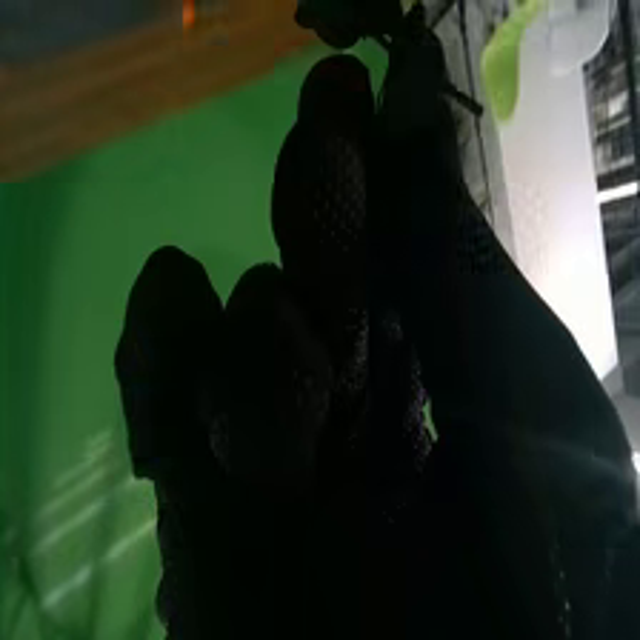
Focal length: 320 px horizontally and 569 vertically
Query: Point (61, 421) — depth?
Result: That's 1095 mm.
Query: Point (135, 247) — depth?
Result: That's 1142 mm.
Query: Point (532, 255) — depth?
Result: That's 2701 mm.
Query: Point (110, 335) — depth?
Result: That's 1130 mm.
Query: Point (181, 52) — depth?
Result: That's 316 mm.
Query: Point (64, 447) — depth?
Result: That's 1102 mm.
